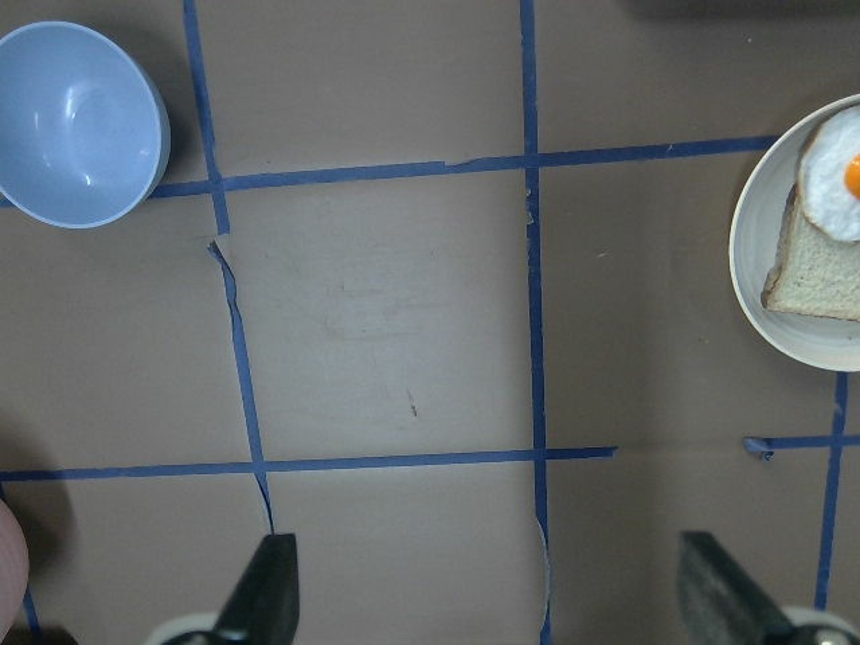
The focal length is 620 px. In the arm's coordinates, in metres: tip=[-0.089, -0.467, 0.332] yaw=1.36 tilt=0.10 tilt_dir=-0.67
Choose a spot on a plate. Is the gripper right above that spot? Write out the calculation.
Plate: at (825, 343)
Where the gripper would land: (471, 309)
Error right in the picture ≈ 0.267 m
Error up in the picture ≈ -0.027 m
Picture right, in the arm's axes = (cos(yaw), sin(yaw)) = (cos(1.36), sin(1.36)) = (0.209, 0.978)
Picture up, in the arm's axes = (-sin(yaw), cos(yaw)) = (-0.978, 0.209)
Move = error right · picture right + error up · picture up = 0.267 · (0.209, 0.978) + (-0.027) · (-0.978, 0.209) = (0.082, 0.255) m
New position = tip + move = (-0.089, -0.467) + (0.082, 0.255) = (-0.007, -0.212) m
Distance to move = √(0.082² + 0.255²) = 0.268 m
Lined up (within 0.02 m)? 0.268 ≥ 0.02, so no
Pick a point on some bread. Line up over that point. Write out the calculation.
Bread: at (813, 278)
Where the gripper would land: (471, 309)
Error right in the picture ≈ 0.249 m
Error up in the picture ≈ 0.024 m
Picture right, in the arm's axes = (cos(yaw), sin(yaw)) = (cos(1.36), sin(1.36)) = (0.209, 0.978)
Picture up, in the arm's axes = (-sin(yaw), cos(yaw)) = (-0.978, 0.209)
Move = error right · picture right + error up · picture up = 0.249 · (0.209, 0.978) + 0.024 · (-0.978, 0.209) = (0.029, 0.249) m
New position = tip + move = (-0.089, -0.467) + (0.029, 0.249) = (-0.060, -0.218) m
Distance to move = √(0.029² + 0.249²) = 0.251 m
Lined up before moving (within 0.02 m)? 0.251 ≥ 0.02, so no
